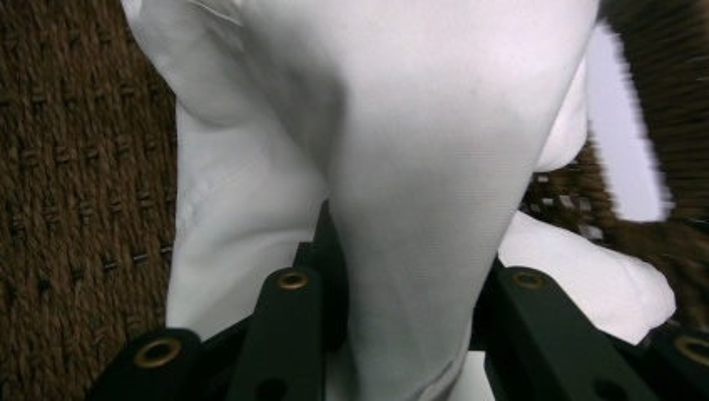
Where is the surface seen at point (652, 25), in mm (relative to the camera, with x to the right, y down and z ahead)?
(100, -59, 121)

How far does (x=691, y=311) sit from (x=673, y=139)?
5.7 centimetres

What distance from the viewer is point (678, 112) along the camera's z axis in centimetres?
11.8

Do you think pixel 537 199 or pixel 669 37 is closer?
pixel 669 37

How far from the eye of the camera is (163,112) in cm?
16.3

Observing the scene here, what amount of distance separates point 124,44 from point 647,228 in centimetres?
23.0

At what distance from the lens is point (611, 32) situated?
134 mm

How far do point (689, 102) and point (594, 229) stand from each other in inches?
2.23

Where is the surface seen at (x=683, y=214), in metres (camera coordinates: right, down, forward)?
(0.111, 0.005, 0.122)

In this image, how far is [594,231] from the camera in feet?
0.494

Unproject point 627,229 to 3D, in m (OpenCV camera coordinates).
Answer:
(0.107, 0.011, 0.140)

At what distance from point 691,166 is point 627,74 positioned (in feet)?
0.128

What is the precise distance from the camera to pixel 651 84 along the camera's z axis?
12.4 centimetres

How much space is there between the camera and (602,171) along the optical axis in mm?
150

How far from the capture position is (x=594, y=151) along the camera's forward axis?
15.1 centimetres

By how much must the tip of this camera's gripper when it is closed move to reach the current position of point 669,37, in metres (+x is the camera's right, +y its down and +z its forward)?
(0.093, -0.061, 0.004)

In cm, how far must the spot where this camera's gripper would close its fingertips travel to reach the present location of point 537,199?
9.5

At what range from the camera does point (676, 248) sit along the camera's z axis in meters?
0.125

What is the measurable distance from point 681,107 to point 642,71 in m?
0.019

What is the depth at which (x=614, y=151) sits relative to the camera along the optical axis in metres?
0.146
